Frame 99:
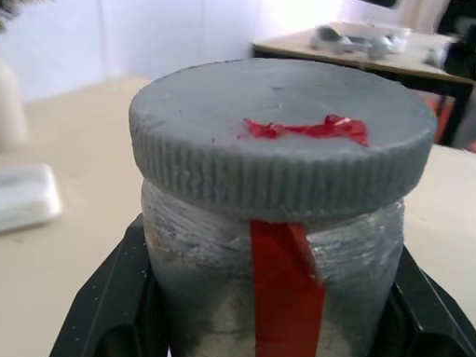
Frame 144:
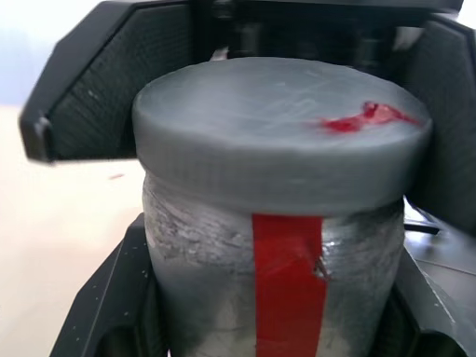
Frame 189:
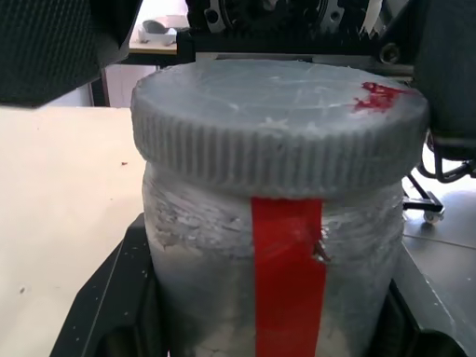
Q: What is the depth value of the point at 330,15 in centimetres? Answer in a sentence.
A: Its depth is about 10.8 cm.
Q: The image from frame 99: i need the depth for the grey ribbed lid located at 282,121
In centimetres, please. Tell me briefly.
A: About 5.8 cm.
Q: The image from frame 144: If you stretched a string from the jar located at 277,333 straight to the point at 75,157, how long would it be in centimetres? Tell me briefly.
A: About 4.2 cm apart.
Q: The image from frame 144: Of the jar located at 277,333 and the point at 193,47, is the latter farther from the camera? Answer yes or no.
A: yes
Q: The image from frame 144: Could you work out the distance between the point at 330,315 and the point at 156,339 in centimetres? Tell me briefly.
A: Around 3.2 cm, point to point.
